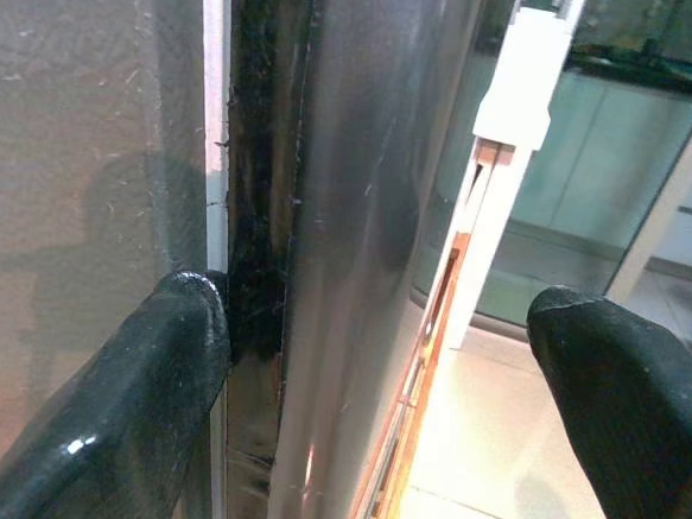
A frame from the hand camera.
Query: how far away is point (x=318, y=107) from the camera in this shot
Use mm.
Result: 68
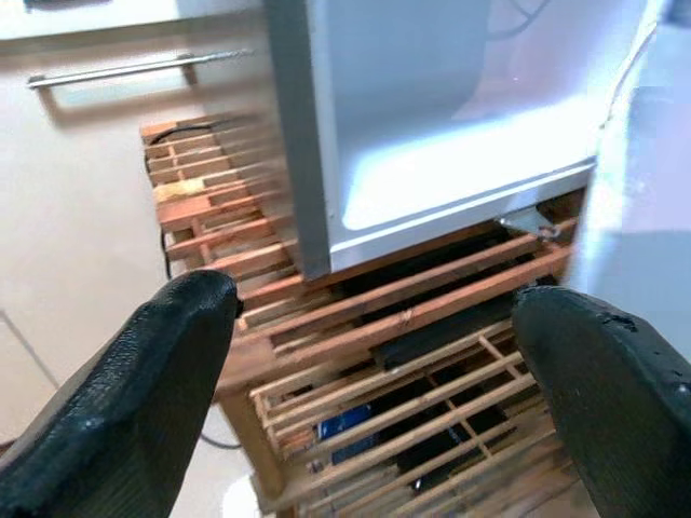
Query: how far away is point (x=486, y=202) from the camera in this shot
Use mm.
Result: 416
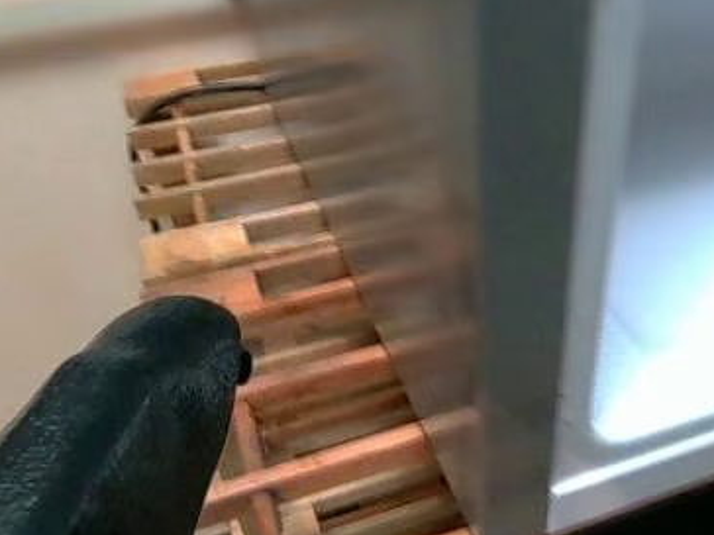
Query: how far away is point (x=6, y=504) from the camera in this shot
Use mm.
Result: 61
